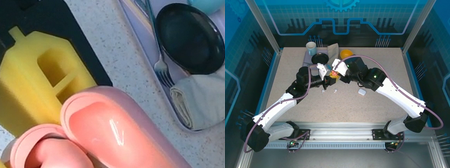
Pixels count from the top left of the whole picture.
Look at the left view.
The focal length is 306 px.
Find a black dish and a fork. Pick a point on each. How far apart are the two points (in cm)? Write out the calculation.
Black dish: at (189, 39), depth ≈ 56.3 cm
Fork: at (160, 66), depth ≈ 51.8 cm
Offset across the image ≈ 7.7 cm
Depth offset = 56.3 - 51.8 = 4.5 cm
Total distance = sqrt(offset across the image^2 + depth offset^2) = sqrt(7.7^2 + 4.5^2) = 8.9 cm
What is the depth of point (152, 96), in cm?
50.0
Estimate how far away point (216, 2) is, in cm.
57.1
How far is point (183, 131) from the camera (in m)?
0.500
